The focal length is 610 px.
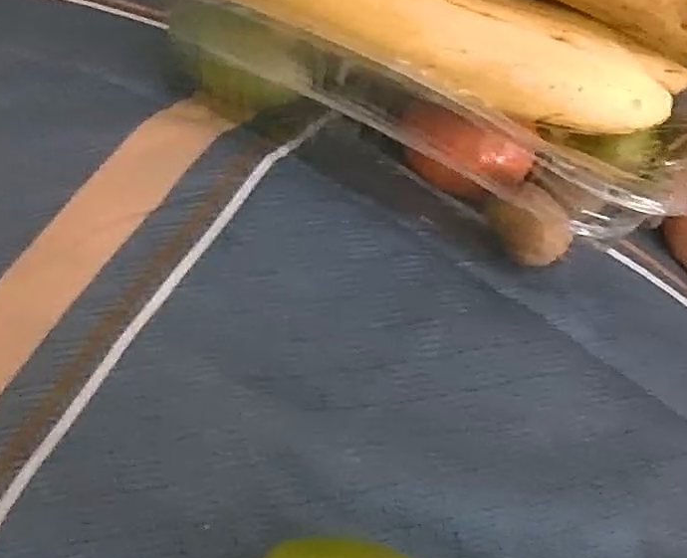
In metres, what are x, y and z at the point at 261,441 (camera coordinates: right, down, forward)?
(-0.020, 0.039, 0.144)

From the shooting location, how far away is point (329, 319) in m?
0.167

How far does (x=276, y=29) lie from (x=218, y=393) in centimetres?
10.4

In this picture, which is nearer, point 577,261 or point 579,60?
point 579,60

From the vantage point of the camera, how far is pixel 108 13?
240mm

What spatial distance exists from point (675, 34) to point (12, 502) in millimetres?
226

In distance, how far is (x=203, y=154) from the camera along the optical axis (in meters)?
0.195

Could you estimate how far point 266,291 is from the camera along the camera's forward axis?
0.169 metres

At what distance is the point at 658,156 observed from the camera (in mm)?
162

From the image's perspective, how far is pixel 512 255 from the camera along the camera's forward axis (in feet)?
0.621

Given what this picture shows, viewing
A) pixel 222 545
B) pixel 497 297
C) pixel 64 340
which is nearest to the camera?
pixel 222 545

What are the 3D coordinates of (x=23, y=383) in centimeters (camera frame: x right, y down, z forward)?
(-8.2, 2.2, 14.1)

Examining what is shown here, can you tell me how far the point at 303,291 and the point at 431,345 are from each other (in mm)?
39

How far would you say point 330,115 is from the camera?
19.3 cm

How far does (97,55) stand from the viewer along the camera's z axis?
22.0 centimetres

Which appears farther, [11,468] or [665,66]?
[665,66]

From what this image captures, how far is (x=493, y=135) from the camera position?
0.492 ft

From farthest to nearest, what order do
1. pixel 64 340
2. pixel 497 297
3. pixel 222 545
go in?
pixel 497 297 > pixel 64 340 > pixel 222 545

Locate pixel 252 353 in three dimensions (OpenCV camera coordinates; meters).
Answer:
(-0.024, 0.019, 0.157)

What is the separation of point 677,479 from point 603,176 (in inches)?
3.77

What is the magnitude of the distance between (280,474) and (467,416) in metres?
0.053

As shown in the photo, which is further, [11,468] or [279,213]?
[279,213]

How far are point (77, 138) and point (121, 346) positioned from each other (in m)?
0.084
